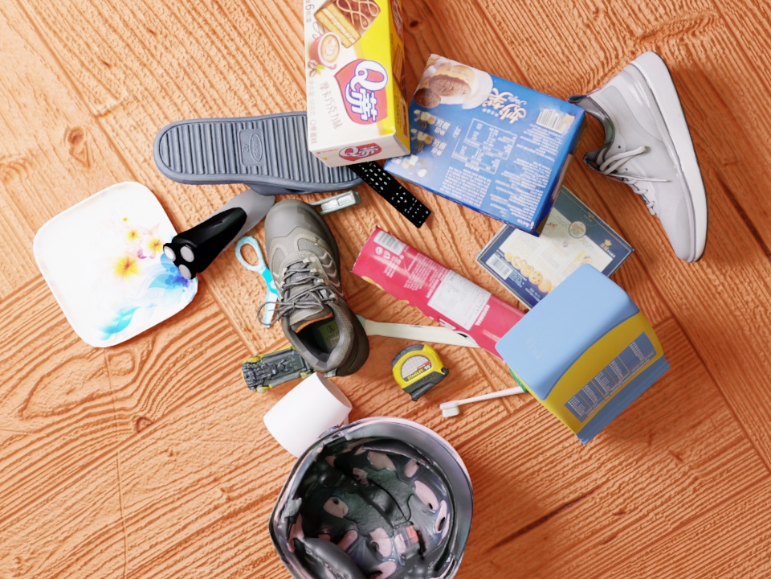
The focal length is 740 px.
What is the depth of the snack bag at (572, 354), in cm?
89.8
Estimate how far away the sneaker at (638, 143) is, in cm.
91.4
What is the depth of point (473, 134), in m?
0.865
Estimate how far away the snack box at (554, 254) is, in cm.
94.4
